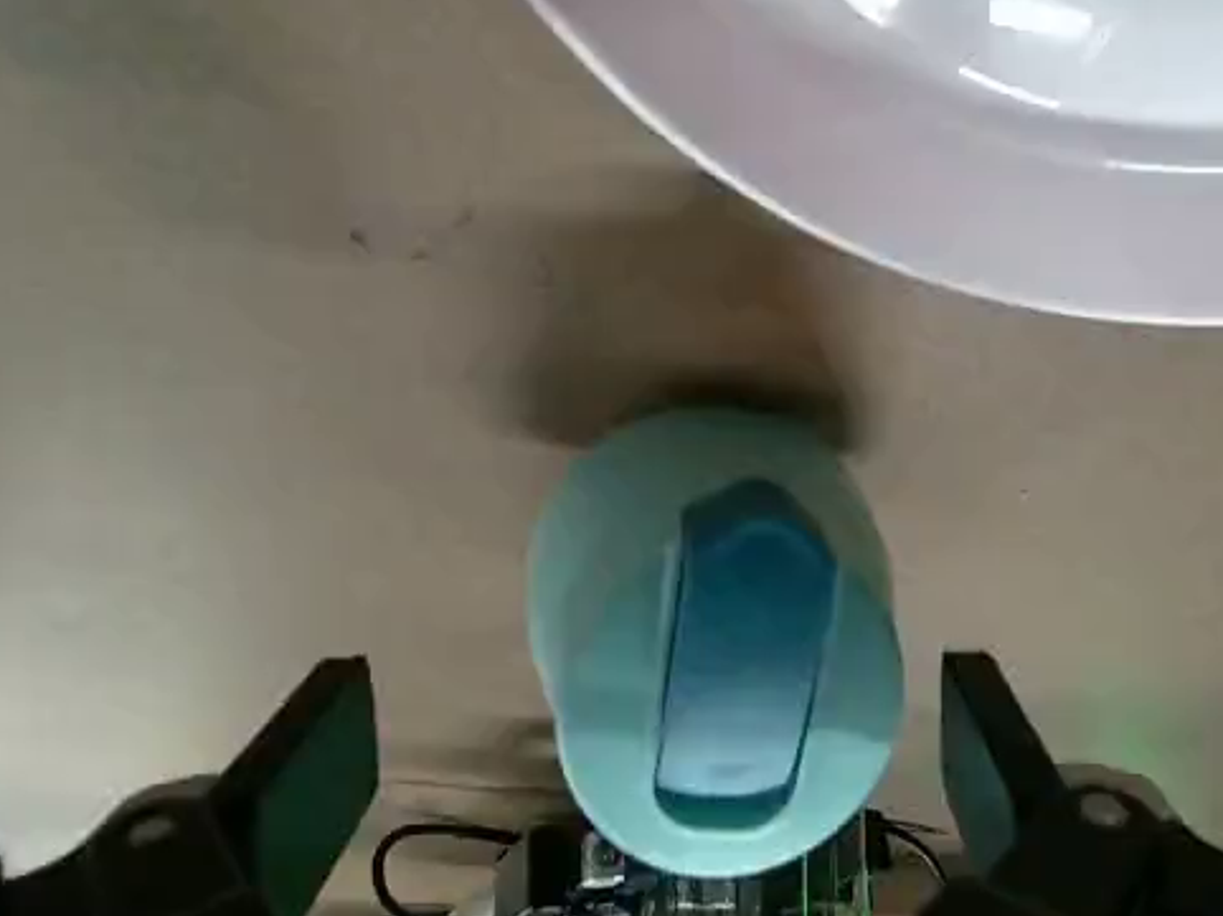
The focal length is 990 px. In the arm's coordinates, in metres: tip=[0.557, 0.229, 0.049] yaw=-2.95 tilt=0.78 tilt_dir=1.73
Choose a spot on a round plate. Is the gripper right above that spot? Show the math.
Round plate: at (1079, 11)
Going straight down, the gripper lands at: (664, 665)
Offset right in the image ≈ 0.048 m
Offset up in the image ≈ 0.092 m
Image right, in the arm's axes = (cos(yaw), sin(yaw)) = (cos(-2.95), sin(-2.95)) = (-0.982, -0.190)
Image up, in the arm's axes = (-sin(yaw), cos(yaw)) = (0.190, -0.982)
Move = offset right × image right + offset up × image up = 0.048 × (-0.982, -0.190) + 0.092 × (0.190, -0.982) = (-0.030, -0.099) m
Goal = tip + move = (0.557, 0.229) + (-0.030, -0.099) = (0.527, 0.130) m
Length of the move = √((-0.030)² + (-0.099)²) = 0.103 m
Lined up (within 0.02 m)? 0.103 ≥ 0.02, so no
